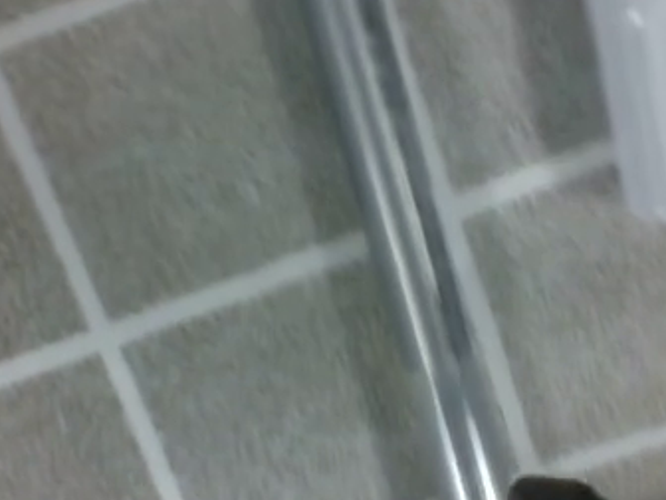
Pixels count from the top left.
Relative to the camera, the white marker at column 647, row 26 sits at a depth of 142 millimetres.
Going straight from the white marker at column 647, row 26 to the surface at column 54, row 94 covers 70 millimetres.
The range from the camera to the surface at column 215, row 118 is 150 millimetres.
Measured from the camera, the surface at column 472, row 493 is 163 millimetres away.
